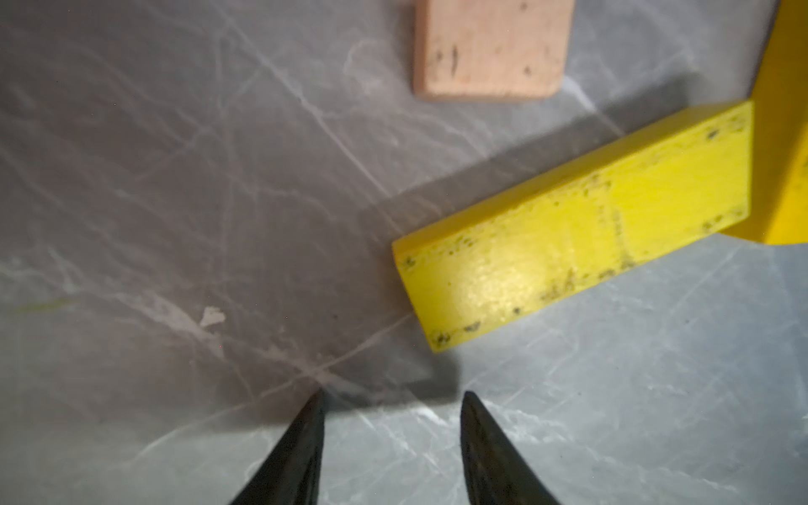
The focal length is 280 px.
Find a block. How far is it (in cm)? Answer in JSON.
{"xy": [657, 190], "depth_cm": 7.0}
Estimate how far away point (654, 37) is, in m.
0.070
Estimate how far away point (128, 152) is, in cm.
6.7
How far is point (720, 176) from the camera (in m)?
0.071
